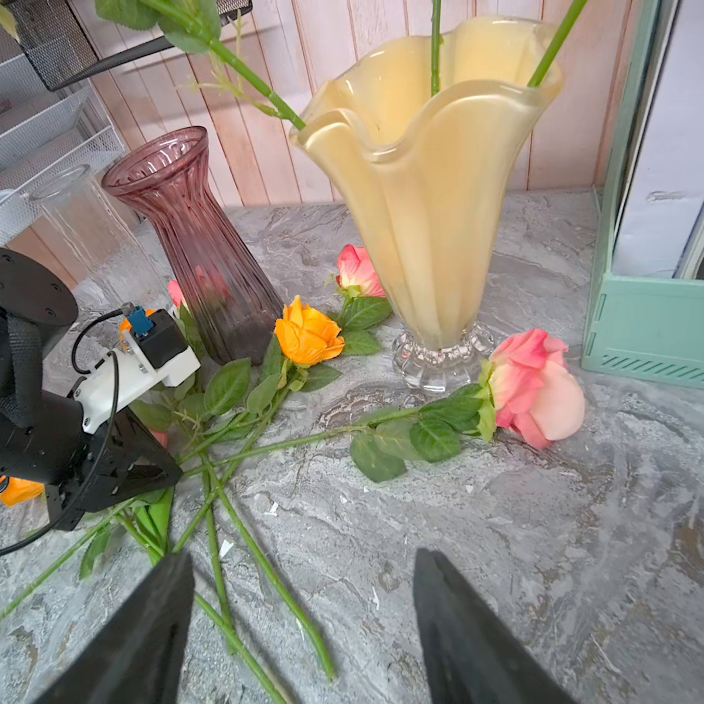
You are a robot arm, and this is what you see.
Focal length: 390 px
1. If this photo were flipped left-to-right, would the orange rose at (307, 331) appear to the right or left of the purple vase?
Left.
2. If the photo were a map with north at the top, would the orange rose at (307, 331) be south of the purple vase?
Yes.
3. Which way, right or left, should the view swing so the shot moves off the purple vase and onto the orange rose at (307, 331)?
Right.
